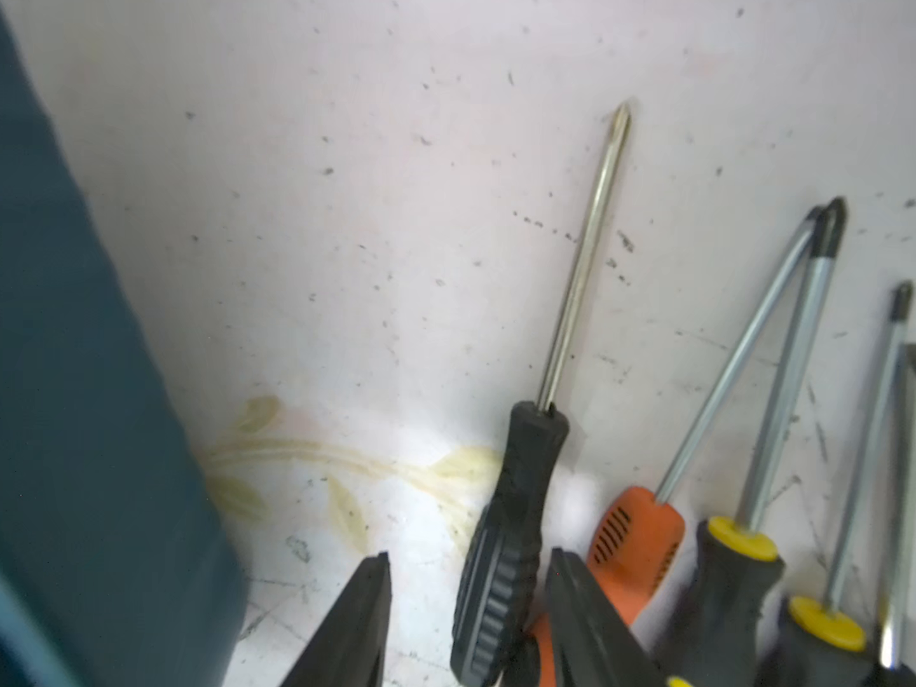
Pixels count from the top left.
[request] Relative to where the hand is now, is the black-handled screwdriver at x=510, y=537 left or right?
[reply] right
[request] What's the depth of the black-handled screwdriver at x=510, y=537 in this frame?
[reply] about 10.9 centimetres
